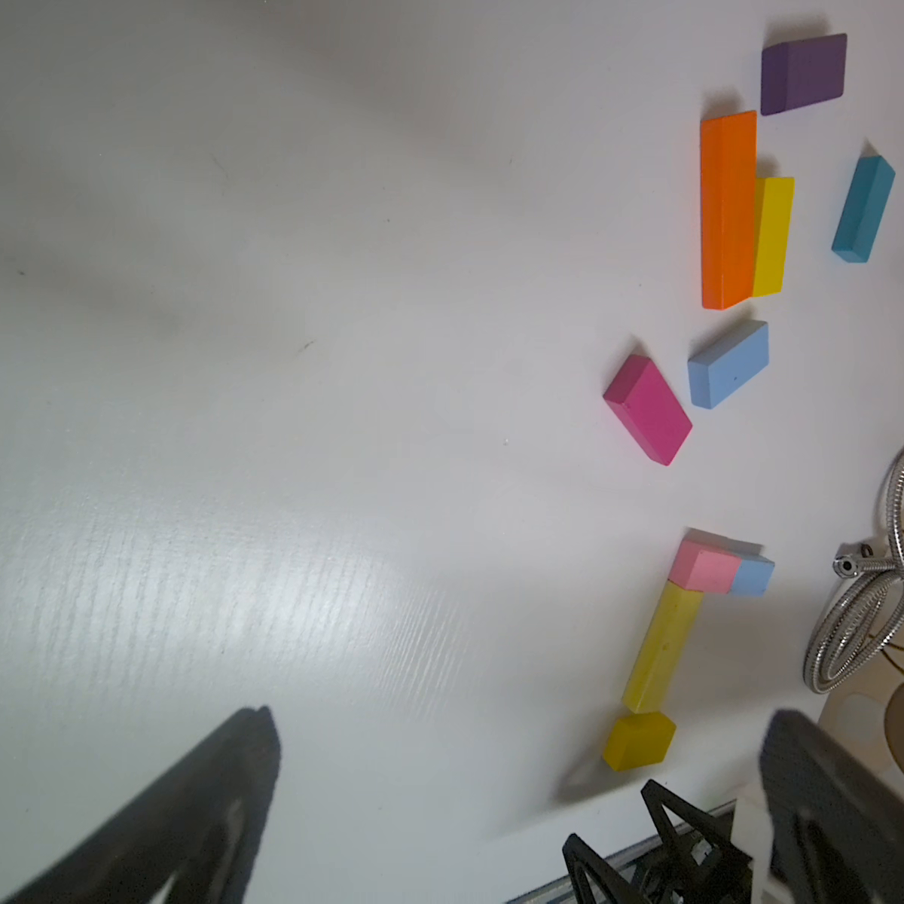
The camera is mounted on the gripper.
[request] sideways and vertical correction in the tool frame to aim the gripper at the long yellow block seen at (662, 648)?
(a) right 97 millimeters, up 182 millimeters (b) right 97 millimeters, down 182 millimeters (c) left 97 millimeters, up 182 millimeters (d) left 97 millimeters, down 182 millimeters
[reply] (b)
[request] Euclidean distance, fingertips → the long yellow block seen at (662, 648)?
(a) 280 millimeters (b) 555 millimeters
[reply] (a)
